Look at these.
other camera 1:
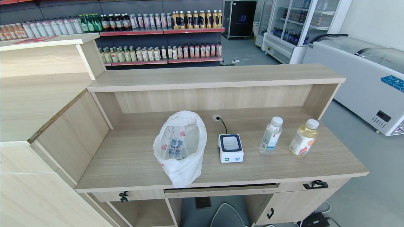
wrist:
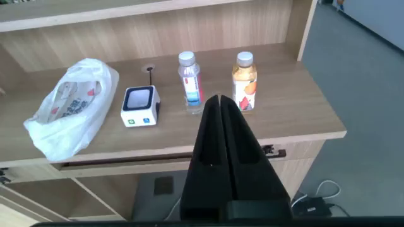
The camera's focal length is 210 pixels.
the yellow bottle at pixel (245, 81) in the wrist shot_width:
6.4 centimeters
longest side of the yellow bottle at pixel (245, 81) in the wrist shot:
17.5 centimeters
